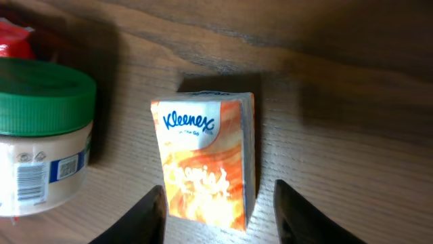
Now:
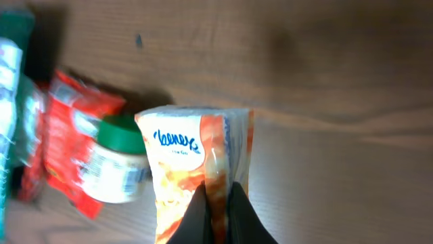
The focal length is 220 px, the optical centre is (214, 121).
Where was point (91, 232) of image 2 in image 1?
[39, 223]
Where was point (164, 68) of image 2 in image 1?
out of view
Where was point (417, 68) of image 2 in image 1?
out of view
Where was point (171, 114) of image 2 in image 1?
moved
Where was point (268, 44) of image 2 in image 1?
out of view
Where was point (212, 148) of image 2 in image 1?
moved
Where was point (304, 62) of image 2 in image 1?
out of view
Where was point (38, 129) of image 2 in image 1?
out of view
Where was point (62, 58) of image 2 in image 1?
out of view
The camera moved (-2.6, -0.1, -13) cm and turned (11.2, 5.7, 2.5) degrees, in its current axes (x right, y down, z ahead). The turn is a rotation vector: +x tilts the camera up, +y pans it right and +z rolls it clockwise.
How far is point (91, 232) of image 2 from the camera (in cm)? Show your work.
Match in image 1: (39, 223)
Lens distortion: small
Without the rotation = (39, 223) rotated by (-11.2, -5.7, -2.5) degrees = (-21, 306)
Parallax in x = -21 - 91 = -112 px
Pixels from centre = -21 - 214 = -235 px
Depth = (focal length * move right - pixels from centre * move ahead) / parallax = (220 * (-2.6) - (-235) * (-13)) / (-112) = (-572 - 3055) / (-112) = -3627 / (-112) = 32.4 cm
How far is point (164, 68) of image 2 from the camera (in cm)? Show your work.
Match in image 1: out of view, so can't triangulate
Depth by eye: about 27.4 cm
